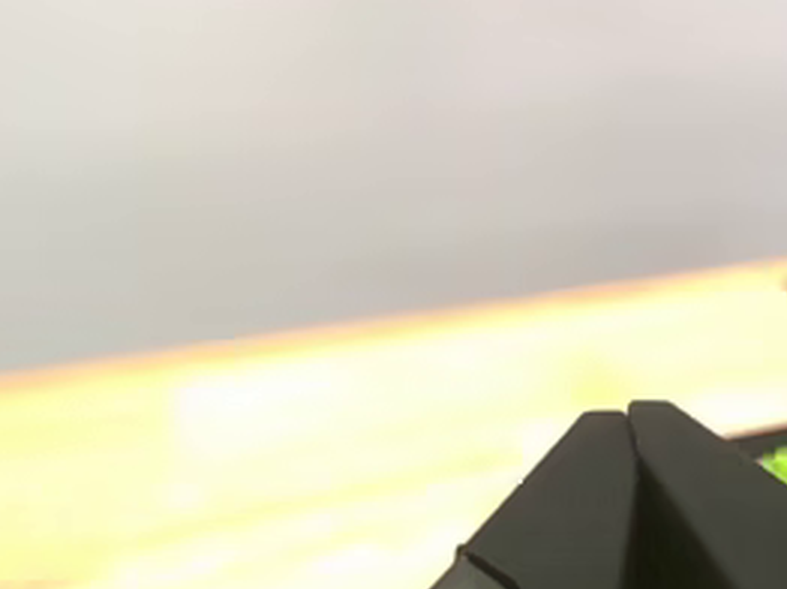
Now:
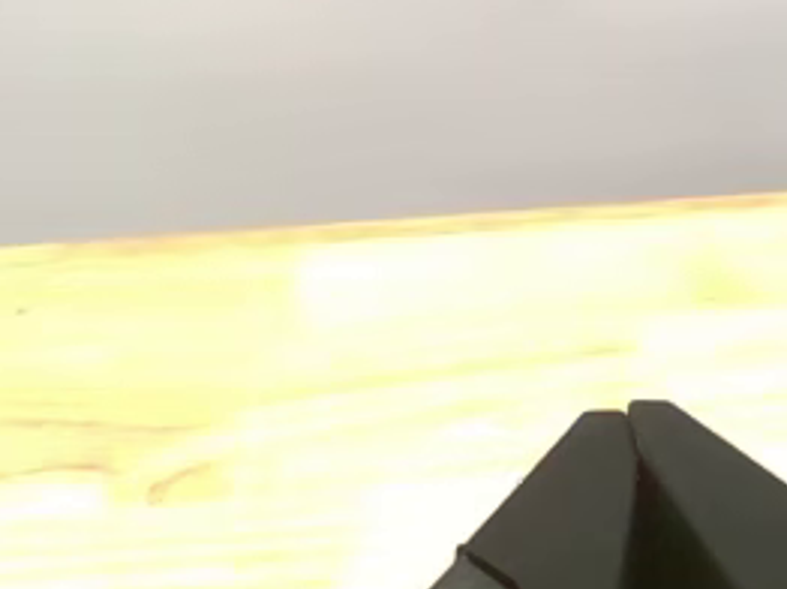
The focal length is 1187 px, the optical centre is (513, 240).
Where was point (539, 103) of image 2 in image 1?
[419, 188]
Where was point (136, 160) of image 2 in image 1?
[10, 273]
